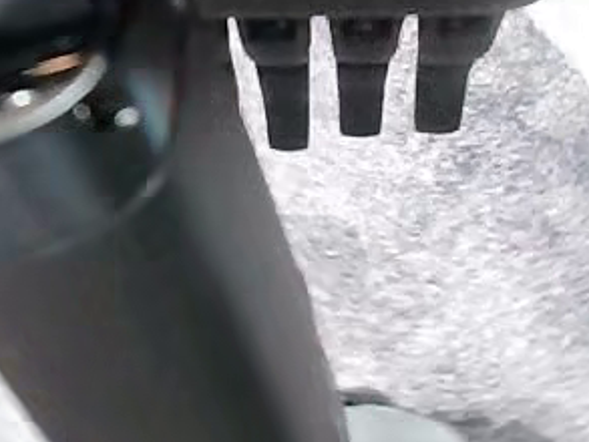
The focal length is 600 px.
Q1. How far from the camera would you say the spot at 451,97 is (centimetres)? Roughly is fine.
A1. In camera coordinates, the spot at 451,97 has a depth of 13 centimetres.

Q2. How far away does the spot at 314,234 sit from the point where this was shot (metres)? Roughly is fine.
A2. The depth of the spot at 314,234 is 0.50 metres.

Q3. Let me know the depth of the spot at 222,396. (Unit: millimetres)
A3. The depth of the spot at 222,396 is 76 millimetres.

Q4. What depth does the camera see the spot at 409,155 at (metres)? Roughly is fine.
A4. The depth of the spot at 409,155 is 0.51 metres.

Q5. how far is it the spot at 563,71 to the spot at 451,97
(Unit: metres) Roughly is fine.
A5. From the spot at 563,71 to the spot at 451,97 it is 0.45 metres.

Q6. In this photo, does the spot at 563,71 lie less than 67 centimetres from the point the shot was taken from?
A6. Yes.

